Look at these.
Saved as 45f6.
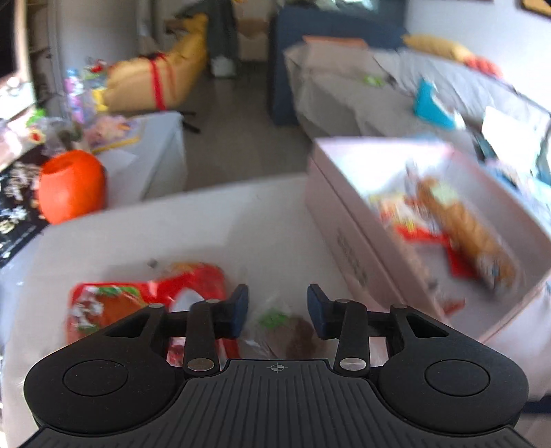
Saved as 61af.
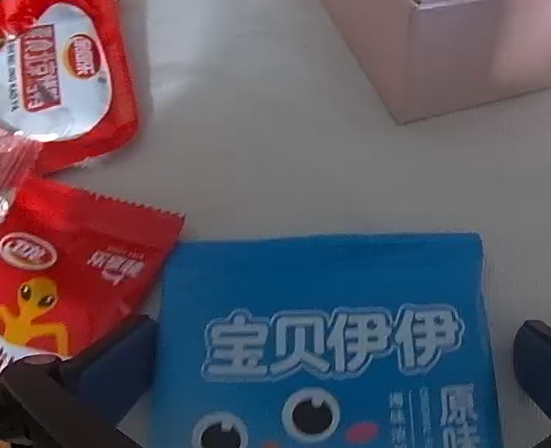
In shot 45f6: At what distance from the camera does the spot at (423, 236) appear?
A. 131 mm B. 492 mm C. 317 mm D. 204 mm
D
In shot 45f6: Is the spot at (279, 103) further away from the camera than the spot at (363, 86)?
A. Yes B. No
A
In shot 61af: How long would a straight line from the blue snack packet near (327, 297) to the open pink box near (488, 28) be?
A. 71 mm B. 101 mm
B
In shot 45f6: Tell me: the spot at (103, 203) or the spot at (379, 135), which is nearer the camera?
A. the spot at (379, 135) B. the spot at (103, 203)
B
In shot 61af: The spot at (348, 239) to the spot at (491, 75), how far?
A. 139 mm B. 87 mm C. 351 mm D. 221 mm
B
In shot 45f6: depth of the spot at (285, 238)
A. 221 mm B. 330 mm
A
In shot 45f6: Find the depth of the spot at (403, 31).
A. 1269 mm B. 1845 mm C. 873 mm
A
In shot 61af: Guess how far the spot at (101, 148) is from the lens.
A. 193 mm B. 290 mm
A
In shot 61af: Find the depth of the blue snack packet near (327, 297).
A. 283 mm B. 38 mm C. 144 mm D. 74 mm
C
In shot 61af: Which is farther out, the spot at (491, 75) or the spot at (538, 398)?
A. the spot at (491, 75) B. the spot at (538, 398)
A
